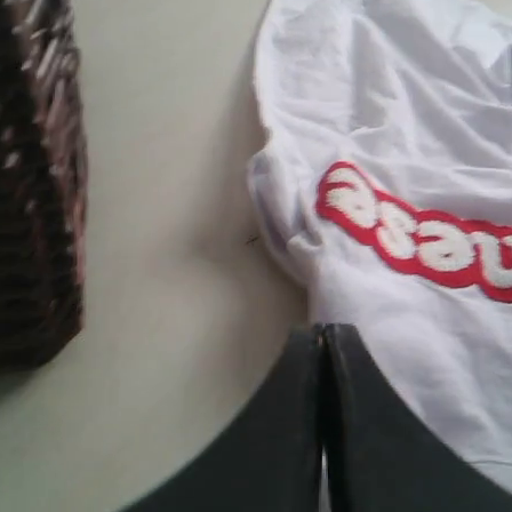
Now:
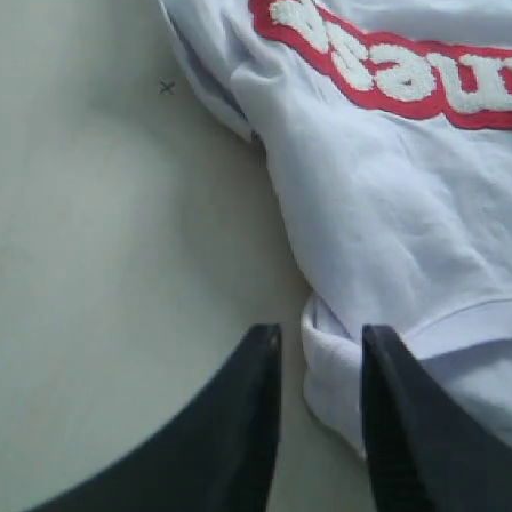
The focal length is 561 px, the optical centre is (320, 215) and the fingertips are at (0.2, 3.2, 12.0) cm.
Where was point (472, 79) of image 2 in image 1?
[511, 258]
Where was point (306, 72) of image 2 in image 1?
[345, 243]
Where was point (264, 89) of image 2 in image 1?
[308, 254]
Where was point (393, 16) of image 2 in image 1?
[446, 199]
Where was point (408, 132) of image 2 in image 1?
[438, 297]
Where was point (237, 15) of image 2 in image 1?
[305, 196]
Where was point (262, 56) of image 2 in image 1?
[312, 229]
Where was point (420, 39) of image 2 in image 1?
[469, 218]
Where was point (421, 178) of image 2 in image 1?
[441, 339]
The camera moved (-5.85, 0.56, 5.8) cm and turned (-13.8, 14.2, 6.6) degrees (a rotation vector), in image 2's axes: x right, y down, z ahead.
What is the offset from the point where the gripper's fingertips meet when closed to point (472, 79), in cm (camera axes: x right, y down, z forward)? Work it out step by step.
In image 1: (511, 258)
Lens distortion: small
With the camera's turn undone = (511, 258) rotated by (13.8, -14.2, -6.6) degrees = (362, 109)
Disparity in x = 362 - 472 = -110 px
Pixels from centre = 362 - 320 = 42 px
Depth = (focal length * move right - pixels from centre * move ahead) / disparity = (561 * (-5.85) - 42 * 5.8) / (-110) = (-3281.85 - 243.6) / (-110) = -3525.45 / (-110) = 32.0 cm
Right of the camera = (x - centre x) * depth / focal length = (472 - 320) * 32.0 / 561 = 8.7 cm
Down from the camera = (y - centre y) * depth / focal length = (79 - 215) * 32.0 / 561 = -7.8 cm
From the fingertips = (right, down, depth) - fingertips = (8.7, -7.8, 32.0) - (0.2, 3.2, 12.0) = (8.5, -11.0, 20.0) cm
Is that point where the fingertips would close? no
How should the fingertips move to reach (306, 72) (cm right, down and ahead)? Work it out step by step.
In image 1: (345, 243)
Lens distortion: small
With the camera's turn undone = (345, 243) rotated by (13.8, -14.2, -6.6) degrees = (198, 110)
Disparity in x = 198 - 306 = -108 px
Pixels from centre = 198 - 320 = -122 px
Depth = (focal length * move right - pixels from centre * move ahead) / disparity = (561 * (-5.85) - (-122) * 5.8) / (-108) = (-3281.85 - (-707.6)) / (-108) = -2574.25 / (-108) = 23.8 cm
Right of the camera = (x - centre x) * depth / focal length = (306 - 320) * 23.8 / 561 = -0.6 cm
Down from the camera = (y - centre y) * depth / focal length = (72 - 215) * 23.8 / 561 = -6.1 cm
From the fingertips = (right, down, depth) - fingertips = (-0.6, -6.1, 23.8) - (0.2, 3.2, 12.0) = (-0.8, -9.3, 11.8) cm
Is that point where the fingertips would close? no
